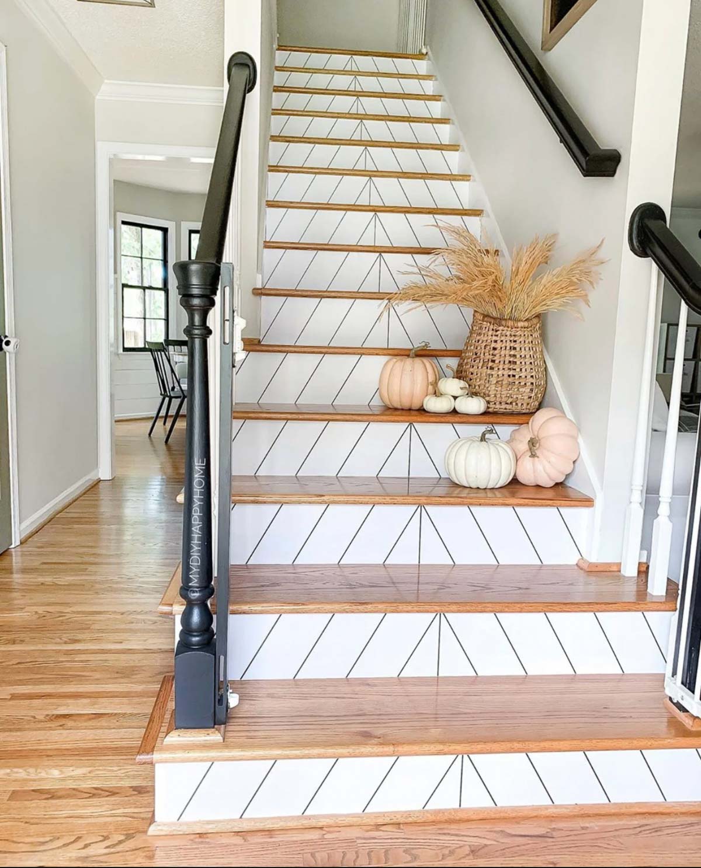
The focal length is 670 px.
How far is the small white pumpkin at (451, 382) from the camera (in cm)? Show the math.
Opposite edges: (442, 376), (466, 395)
Actual span ≈ 9.5 cm
Span in pixels = sqrt((466 - 442)^2 + (395 - 376)^2) = 31 px
Depth = focal length * actual span / span in pixels = 670 * 9.5 / 31 = 205.3 cm
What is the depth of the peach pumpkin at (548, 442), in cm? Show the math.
Opposite edges: (544, 408), (544, 487)
Actual span ≈ 22.8 cm
Span in pixels = 487 - 408 = 79 px
Depth = focal length * actual span / span in pixels = 670 * 22.8 / 79 = 193.4 cm
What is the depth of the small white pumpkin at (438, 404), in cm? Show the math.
Opposite edges: (422, 404), (454, 404)
Actual span ≈ 9.9 cm
Span in pixels = 454 - 422 = 32 px
Depth = focal length * actual span / span in pixels = 670 * 9.9 / 32 = 207.3 cm
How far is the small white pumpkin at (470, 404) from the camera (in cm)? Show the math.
Opposite edges: (454, 404), (486, 404)
Actual span ≈ 9.9 cm
Span in pixels = 486 - 454 = 32 px
Depth = focal length * actual span / span in pixels = 670 * 9.9 / 32 = 207.3 cm
